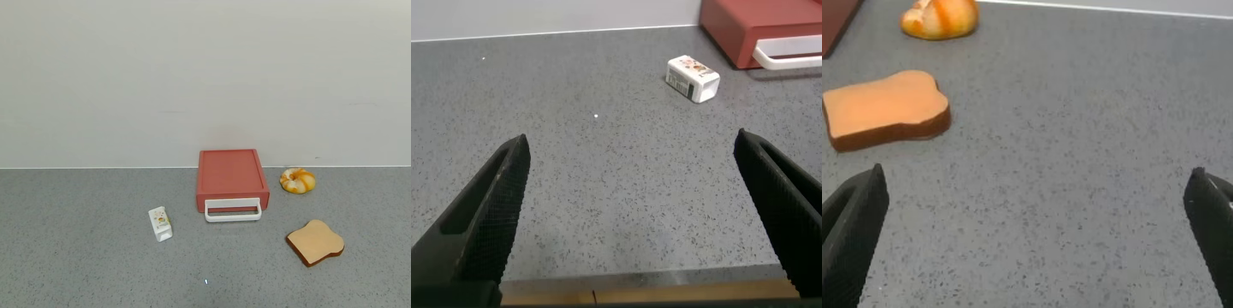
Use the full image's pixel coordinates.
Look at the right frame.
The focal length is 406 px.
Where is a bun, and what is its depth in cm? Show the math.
Position in the image: (941, 15)
Edge pixels: (900, 21), (978, 7)
Size in the image = √((978 - 900)² + (21 - 7)²) = 79 px
Real size ≈ 10.4 cm
Distance = focal length × real size / size in the image = 406 × 10.4 / 79 = 53.4 cm
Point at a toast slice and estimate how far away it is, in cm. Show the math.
Position in the image: (884, 109)
Edge pixels: (826, 121), (946, 97)
Size in the image = √((946 - 826)² + (121 - 97)²) = 122 px
Real size ≈ 11.6 cm
Distance = focal length × real size / size in the image = 406 × 11.6 / 122 = 38.6 cm
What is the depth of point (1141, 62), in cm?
52.3
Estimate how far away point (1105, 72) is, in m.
0.502
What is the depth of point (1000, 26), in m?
0.577
